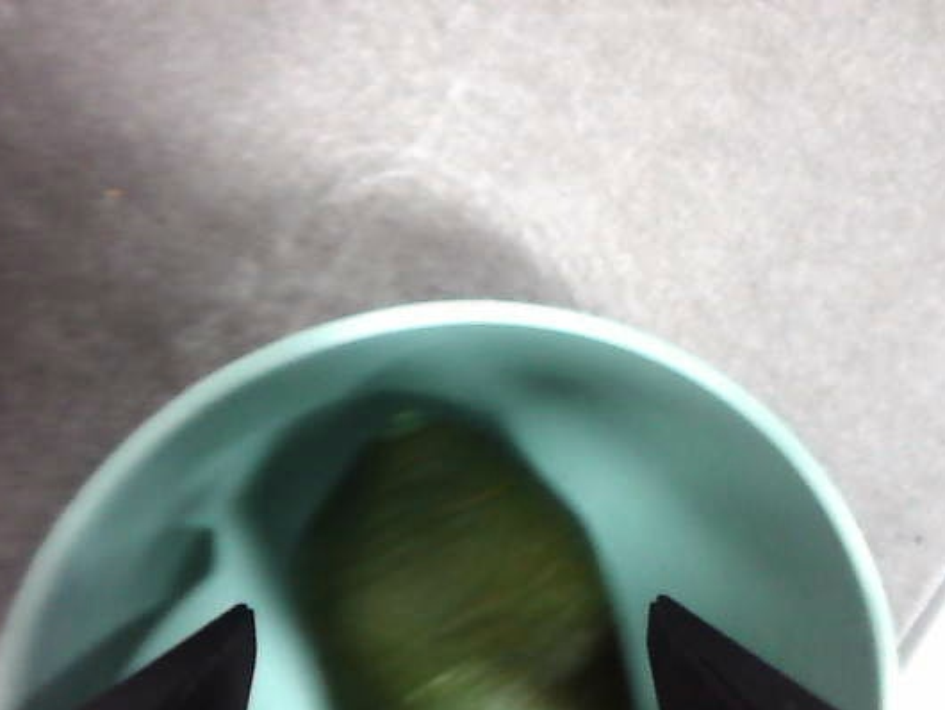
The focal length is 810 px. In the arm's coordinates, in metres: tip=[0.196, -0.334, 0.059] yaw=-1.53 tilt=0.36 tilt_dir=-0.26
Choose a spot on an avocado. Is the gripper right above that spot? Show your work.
Avocado: pixel (471, 650)
Spot straight below the gripper: (462, 623)
Error right in the image ≈ 0.000 m
Error up in the image ≈ 0.000 m
Image right, in the arm's axes = (cos(yaw), sin(yaw)) = (cos(-1.53), sin(-1.53)) = (0.041, -0.999)
Image up, in the arm's axes = (-sin(yaw), cos(yaw)) = (0.999, 0.041)
Move = error right · image right + error up · image up = 0.000 · (0.041, -0.999) + 0.000 · (0.999, 0.041) = (0.000, 0.000) m
Goal = tip + move = (0.196, -0.334) + (0.000, 0.000) = (0.196, -0.334) m
Length of the move = √(0.000² + 0.000²) = 0.000 m
Lined up (within 0.02 m)? 0.000 < 0.02, so yes
